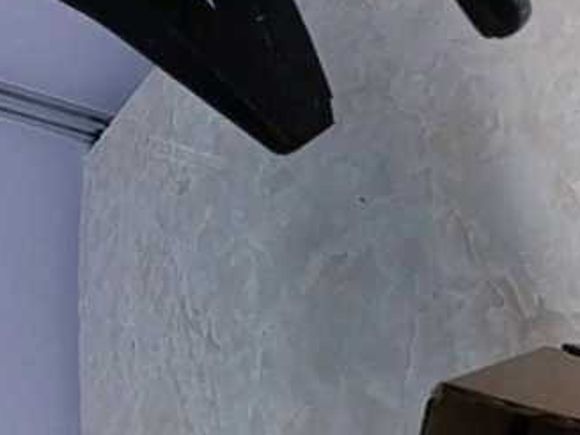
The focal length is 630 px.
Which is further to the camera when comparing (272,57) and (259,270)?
(259,270)

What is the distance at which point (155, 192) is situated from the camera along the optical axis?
551 mm

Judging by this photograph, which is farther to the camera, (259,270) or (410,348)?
(259,270)

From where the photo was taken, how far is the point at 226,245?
435mm

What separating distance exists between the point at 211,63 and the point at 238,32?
0.02 meters

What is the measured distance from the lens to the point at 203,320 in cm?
43.8

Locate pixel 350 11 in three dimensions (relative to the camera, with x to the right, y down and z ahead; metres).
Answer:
(0.036, -0.132, 0.386)

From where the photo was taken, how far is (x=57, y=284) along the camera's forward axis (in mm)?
674

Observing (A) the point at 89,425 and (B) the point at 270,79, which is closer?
(B) the point at 270,79

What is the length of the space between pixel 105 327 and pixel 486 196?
1.399 feet

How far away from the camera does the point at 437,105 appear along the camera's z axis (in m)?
0.31

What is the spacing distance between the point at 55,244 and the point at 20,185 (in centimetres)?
8.3

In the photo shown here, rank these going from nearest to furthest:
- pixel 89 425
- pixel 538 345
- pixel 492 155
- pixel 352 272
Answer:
pixel 538 345 → pixel 492 155 → pixel 352 272 → pixel 89 425

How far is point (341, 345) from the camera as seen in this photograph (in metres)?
0.32

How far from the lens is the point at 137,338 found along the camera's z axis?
52.1 cm

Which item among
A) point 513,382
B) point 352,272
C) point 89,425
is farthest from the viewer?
point 89,425

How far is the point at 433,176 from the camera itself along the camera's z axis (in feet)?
0.98

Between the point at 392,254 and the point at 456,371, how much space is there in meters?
0.07

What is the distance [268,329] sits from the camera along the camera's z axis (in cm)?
37.6

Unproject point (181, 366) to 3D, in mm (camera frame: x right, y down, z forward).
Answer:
(-81, 108, 449)

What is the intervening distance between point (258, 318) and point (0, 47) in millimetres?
503

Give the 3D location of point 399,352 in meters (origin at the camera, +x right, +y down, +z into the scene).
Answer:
(0.052, 0.064, 0.291)

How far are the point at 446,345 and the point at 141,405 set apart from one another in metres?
0.31
